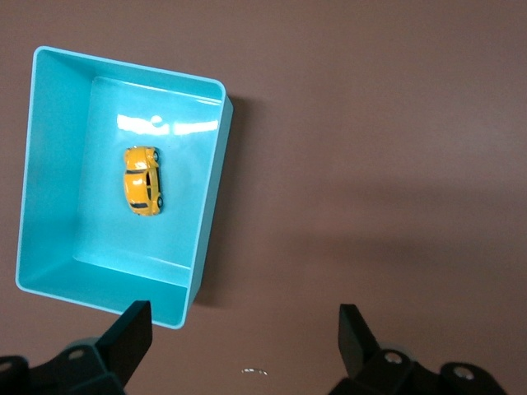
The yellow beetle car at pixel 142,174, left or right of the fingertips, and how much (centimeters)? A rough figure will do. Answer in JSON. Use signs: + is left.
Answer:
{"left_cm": 17}
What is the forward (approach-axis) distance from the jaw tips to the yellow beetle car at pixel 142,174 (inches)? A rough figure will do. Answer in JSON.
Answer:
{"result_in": 12}
